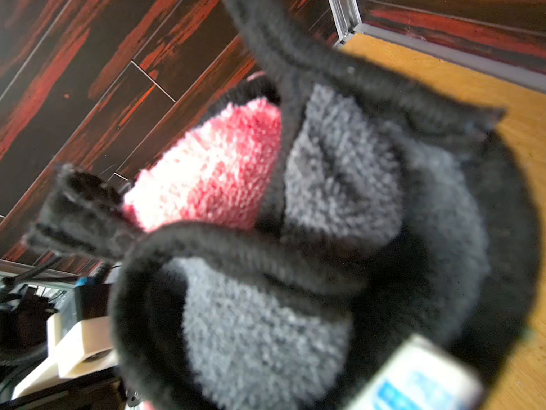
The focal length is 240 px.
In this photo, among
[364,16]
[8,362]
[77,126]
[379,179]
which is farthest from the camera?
[364,16]

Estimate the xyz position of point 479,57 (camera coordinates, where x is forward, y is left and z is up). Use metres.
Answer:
(0.395, -0.316, 0.212)

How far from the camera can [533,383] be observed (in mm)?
241

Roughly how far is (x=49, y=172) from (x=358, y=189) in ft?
2.272

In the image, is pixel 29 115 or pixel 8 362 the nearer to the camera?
pixel 8 362

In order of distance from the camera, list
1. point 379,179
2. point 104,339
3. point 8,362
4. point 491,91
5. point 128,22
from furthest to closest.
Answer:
point 128,22
point 491,91
point 8,362
point 104,339
point 379,179

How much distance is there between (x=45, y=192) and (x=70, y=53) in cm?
31.1

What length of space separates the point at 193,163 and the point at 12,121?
2.015 ft

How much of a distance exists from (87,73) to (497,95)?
0.672 meters

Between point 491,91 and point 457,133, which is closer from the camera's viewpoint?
point 457,133

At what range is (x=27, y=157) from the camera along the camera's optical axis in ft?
1.524

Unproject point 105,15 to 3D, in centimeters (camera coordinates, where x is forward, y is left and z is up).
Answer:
(39.2, 29.4, 31.0)

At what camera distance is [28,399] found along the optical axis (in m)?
0.154

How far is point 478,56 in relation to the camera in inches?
15.84

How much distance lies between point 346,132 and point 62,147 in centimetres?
64.9

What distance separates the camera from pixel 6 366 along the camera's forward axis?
0.174m

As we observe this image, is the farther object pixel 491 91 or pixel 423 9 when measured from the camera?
pixel 423 9

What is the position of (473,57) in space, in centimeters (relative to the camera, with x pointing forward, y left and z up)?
(40.0, -31.1, 21.6)

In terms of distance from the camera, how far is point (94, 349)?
142 millimetres

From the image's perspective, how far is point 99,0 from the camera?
37.7 centimetres

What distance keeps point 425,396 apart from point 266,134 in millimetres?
61

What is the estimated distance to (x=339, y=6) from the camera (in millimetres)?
550

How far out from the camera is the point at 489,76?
372mm
